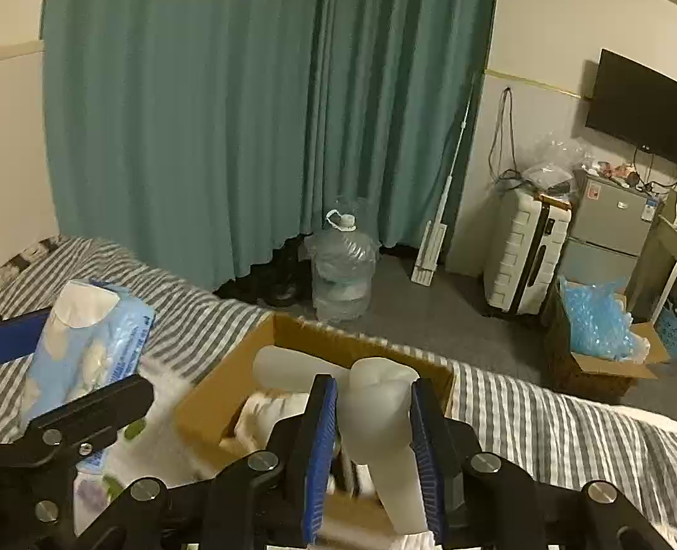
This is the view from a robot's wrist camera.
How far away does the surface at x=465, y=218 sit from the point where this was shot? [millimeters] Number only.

2006

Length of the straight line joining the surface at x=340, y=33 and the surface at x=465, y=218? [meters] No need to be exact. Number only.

1.21

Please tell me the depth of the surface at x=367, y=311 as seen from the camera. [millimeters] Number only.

1793

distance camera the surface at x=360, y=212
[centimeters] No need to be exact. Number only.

216

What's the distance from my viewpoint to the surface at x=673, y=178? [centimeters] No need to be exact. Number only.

143

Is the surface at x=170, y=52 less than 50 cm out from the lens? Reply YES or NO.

NO

